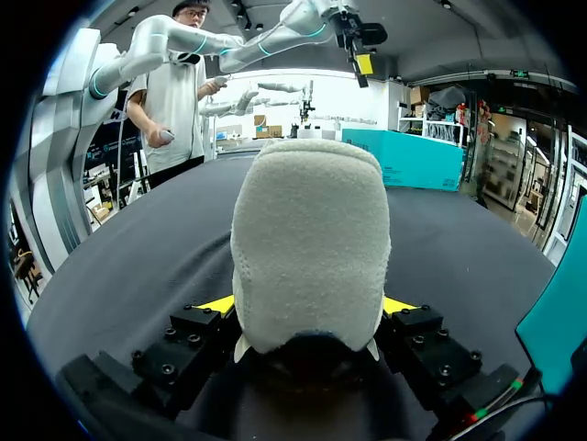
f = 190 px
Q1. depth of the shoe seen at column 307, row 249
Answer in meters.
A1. 0.062 m

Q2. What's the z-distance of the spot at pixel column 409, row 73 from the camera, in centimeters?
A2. 315.0 cm

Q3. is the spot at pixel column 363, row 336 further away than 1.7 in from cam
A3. yep

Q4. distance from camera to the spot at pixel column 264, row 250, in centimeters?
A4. 6.4 cm

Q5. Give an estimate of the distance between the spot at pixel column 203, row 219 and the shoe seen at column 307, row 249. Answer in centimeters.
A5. 26.7 cm

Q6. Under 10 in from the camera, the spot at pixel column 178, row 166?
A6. nope

